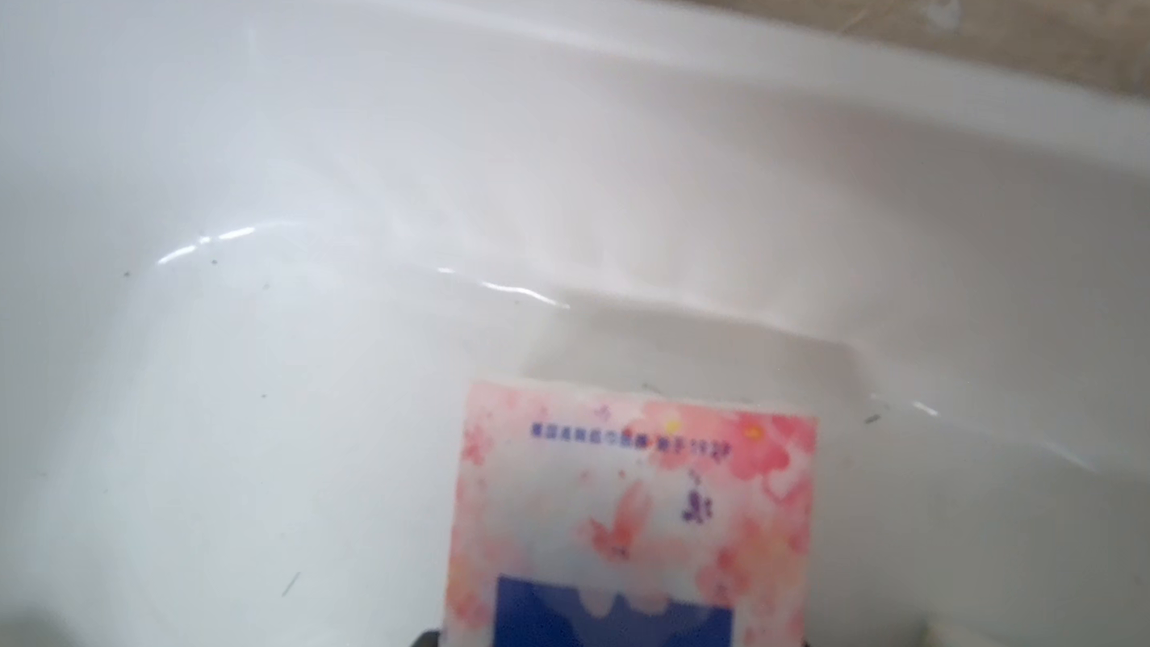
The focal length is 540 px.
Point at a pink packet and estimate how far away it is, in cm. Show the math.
Position in the image: (630, 538)
Opposite edges: (445, 610), (803, 634)
Apparent size = √((803 - 445)² + (634 - 610)²) = 359 px
Physical size ≈ 4.4 cm
Depth = focal length · physical size / apparent size = 540 · 4.4 / 359 = 6.6 cm
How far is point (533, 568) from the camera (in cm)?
6.6
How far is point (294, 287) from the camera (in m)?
0.11
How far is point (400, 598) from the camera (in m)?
0.11
